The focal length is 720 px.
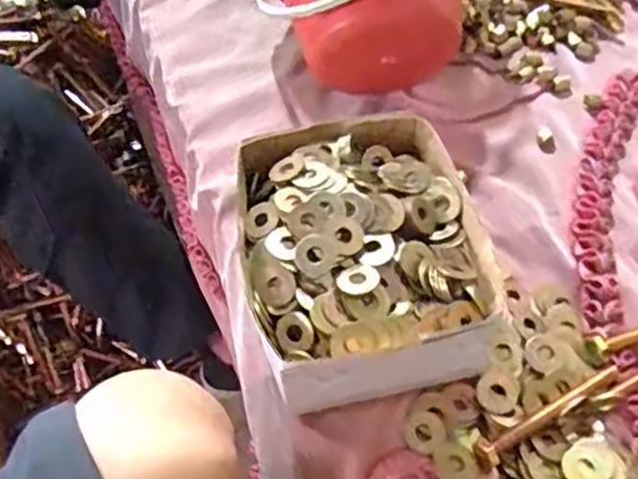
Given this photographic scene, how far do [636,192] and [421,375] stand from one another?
238mm

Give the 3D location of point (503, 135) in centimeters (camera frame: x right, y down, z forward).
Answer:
(14.4, -8.1, 57.3)

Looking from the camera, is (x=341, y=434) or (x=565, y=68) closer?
(x=341, y=434)

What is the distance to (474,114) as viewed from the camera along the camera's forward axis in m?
0.603

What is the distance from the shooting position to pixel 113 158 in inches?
38.41

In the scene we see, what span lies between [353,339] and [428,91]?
11.48 inches

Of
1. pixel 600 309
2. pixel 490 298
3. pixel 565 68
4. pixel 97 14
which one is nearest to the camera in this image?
pixel 490 298

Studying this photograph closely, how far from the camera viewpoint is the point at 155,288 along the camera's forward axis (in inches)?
36.78

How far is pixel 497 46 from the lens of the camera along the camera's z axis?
632 millimetres

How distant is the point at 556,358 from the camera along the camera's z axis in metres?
0.455

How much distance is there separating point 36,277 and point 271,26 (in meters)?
0.472

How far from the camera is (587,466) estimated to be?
421 millimetres

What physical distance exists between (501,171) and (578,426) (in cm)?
20.3

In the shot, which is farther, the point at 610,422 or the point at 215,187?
the point at 215,187

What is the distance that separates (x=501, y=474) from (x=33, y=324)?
0.682 meters

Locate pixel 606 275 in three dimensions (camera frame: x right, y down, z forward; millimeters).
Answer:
(188, 24, 483)

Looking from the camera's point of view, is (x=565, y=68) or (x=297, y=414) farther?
(x=565, y=68)

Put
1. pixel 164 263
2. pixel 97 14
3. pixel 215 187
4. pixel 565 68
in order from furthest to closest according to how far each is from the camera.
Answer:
pixel 97 14 → pixel 164 263 → pixel 565 68 → pixel 215 187

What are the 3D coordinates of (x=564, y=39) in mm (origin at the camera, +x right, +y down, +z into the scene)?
(213, -174, 638)

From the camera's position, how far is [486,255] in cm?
43.9

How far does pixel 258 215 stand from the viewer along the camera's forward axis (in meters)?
0.456

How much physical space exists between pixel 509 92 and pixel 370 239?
0.807 ft

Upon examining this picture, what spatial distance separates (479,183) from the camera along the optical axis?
543 mm
